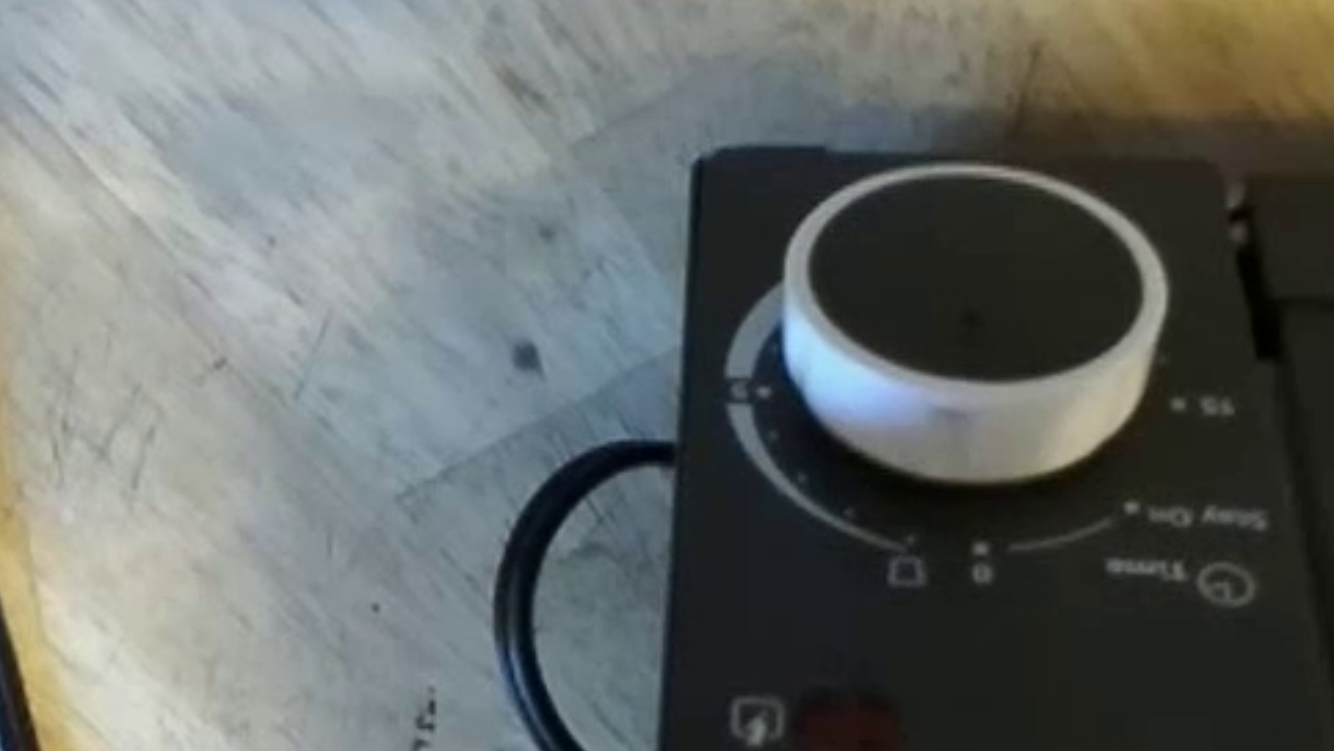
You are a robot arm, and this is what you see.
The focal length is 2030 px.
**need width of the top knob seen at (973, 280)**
About 4.1 centimetres.

